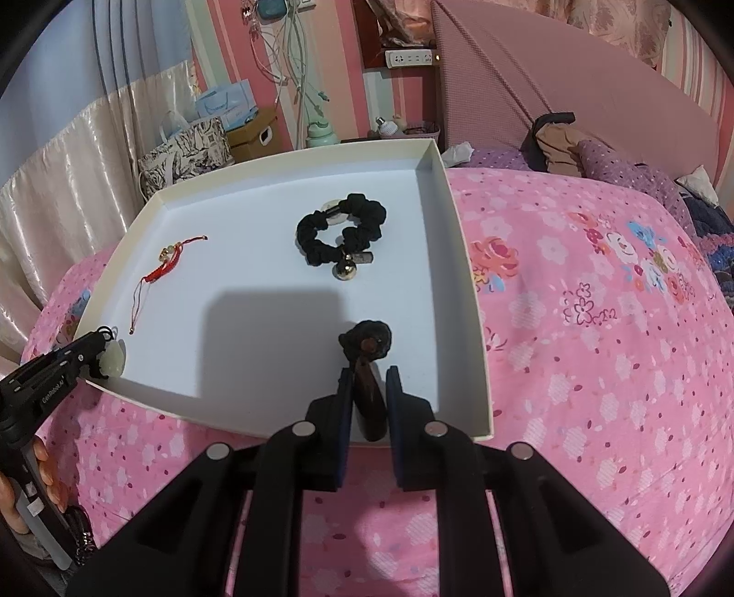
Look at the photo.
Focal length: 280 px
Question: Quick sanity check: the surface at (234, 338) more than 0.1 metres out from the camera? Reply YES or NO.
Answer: YES.

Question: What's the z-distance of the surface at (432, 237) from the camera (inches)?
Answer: 7.8 inches.

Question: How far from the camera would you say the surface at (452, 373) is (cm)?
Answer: 14.3 centimetres.

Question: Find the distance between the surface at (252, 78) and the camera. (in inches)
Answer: 26.3 inches.

